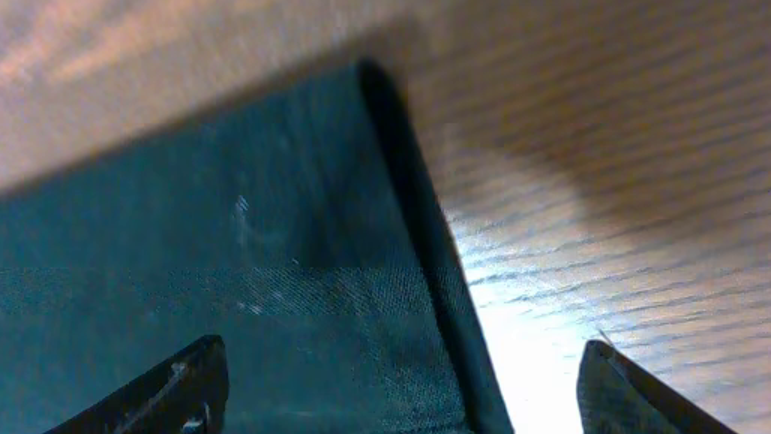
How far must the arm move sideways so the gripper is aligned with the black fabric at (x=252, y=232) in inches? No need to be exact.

2 in left

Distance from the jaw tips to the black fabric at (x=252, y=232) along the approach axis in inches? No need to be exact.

2 in

